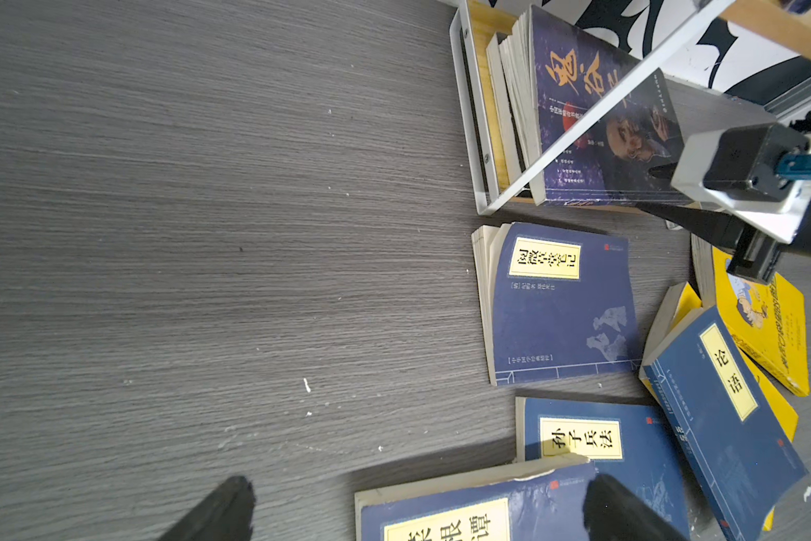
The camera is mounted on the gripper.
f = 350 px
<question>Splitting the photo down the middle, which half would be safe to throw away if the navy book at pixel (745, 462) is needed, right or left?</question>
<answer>left</answer>
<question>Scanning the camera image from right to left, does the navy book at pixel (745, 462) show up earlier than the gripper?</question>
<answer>yes</answer>
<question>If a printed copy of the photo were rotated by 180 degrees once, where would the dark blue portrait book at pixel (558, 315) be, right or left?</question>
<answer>left</answer>
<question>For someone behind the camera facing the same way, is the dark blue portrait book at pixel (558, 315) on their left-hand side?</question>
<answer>no</answer>
